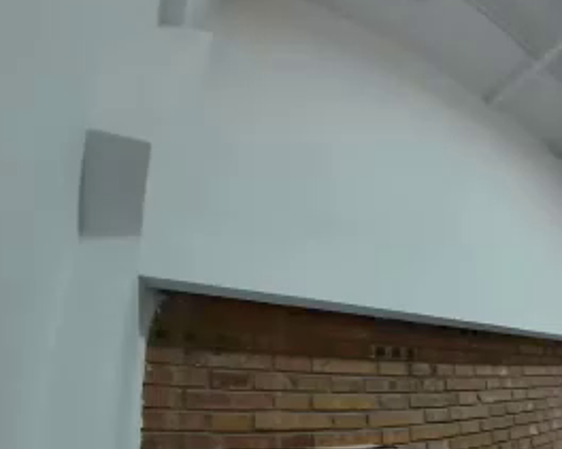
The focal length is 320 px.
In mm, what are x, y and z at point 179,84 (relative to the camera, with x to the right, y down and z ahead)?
(-295, -403, 950)

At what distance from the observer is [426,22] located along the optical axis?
177.3cm

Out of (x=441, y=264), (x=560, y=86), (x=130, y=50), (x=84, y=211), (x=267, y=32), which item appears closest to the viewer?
(x=84, y=211)

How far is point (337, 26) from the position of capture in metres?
1.72

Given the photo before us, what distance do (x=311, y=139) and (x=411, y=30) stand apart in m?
1.30

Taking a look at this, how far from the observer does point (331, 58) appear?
1511 millimetres

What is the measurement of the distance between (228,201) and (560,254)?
1840mm

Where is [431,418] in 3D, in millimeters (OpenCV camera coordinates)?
(509, 677, 901)

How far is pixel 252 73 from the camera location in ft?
4.11

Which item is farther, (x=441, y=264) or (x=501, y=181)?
(x=501, y=181)

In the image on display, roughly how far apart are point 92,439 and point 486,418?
1.32 m

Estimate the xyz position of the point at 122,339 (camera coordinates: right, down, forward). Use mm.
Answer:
(-350, 227, 662)

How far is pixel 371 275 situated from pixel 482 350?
0.69 metres

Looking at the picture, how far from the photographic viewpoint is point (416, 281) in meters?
1.00

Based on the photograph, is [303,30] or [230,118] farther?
[303,30]

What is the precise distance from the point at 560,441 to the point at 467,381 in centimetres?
77.4

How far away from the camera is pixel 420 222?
1145mm

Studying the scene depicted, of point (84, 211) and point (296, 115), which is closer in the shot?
point (84, 211)

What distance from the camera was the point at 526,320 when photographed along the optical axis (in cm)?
108.3

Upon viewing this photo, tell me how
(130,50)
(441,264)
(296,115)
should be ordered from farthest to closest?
1. (296,115)
2. (441,264)
3. (130,50)

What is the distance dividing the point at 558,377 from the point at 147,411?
6.213 ft

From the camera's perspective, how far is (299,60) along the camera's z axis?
140.4cm

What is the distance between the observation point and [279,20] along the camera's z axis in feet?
5.06
